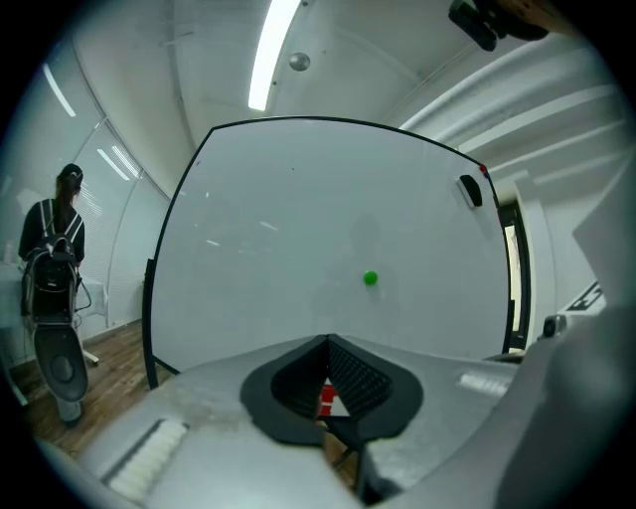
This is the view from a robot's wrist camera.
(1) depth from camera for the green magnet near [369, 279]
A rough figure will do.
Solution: That's 31 cm.
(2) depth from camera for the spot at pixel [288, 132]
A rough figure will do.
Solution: That's 39 cm.
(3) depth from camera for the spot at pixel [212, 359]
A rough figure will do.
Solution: That's 28 cm.
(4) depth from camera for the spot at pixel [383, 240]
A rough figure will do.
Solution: That's 33 cm.
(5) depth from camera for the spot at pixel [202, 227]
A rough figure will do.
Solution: That's 34 cm.
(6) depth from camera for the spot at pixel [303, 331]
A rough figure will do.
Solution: That's 30 cm.
